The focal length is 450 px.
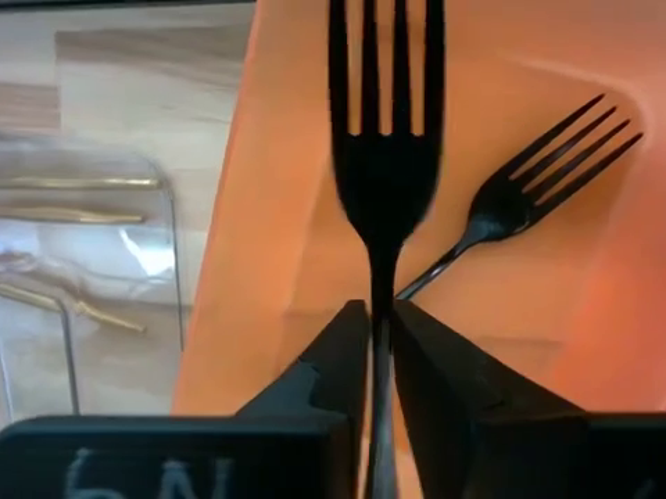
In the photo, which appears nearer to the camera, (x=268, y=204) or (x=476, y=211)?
(x=476, y=211)

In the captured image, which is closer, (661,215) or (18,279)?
(661,215)

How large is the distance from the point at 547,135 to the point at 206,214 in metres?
0.143

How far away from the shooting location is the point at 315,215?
189mm

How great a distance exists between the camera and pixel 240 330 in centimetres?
21.1

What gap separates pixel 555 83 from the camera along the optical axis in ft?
0.492

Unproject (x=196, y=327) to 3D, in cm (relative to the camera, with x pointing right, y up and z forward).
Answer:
(-6.5, -3.7, 21.8)

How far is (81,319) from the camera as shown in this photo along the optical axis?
237 mm

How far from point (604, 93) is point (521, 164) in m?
0.034

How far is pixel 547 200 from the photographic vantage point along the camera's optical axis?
158 millimetres

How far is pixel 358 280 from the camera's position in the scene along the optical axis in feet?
0.621

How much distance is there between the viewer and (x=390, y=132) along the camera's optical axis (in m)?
0.098

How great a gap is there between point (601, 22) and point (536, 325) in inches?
4.23

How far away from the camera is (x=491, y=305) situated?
17.6cm

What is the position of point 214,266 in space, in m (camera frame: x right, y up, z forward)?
(-0.054, -0.008, 0.208)

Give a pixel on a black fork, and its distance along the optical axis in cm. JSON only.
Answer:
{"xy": [385, 154], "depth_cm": 9.8}

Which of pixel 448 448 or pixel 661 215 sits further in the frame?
pixel 661 215

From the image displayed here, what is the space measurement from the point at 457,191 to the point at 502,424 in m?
0.126
